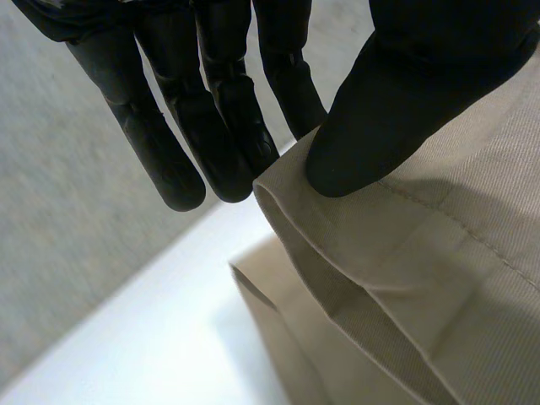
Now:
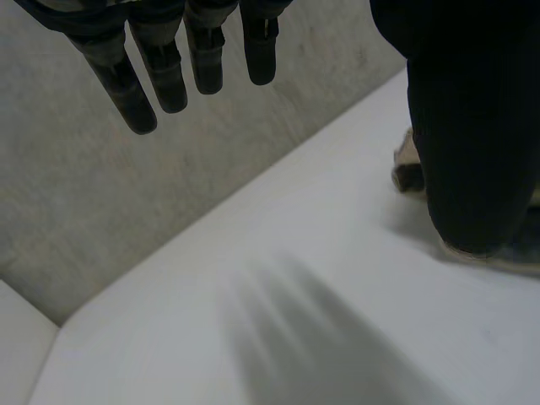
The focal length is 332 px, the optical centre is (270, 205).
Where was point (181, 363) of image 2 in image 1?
out of view
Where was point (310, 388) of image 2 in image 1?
out of view
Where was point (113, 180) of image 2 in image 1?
[29, 243]
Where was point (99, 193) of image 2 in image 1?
[12, 259]
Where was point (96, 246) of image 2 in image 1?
[12, 321]
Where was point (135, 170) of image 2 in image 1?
[55, 228]
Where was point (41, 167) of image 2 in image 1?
out of view
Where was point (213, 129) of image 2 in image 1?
[144, 176]
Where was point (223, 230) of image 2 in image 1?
[156, 290]
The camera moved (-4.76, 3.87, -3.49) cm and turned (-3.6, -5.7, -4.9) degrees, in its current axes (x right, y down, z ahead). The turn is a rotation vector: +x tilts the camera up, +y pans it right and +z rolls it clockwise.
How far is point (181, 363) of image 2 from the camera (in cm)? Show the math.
In image 1: out of view, so can't triangulate
Depth by eye ~ 31.0 cm
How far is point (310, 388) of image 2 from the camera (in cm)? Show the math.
In image 1: out of view, so can't triangulate
Depth by eye ~ 21.4 cm
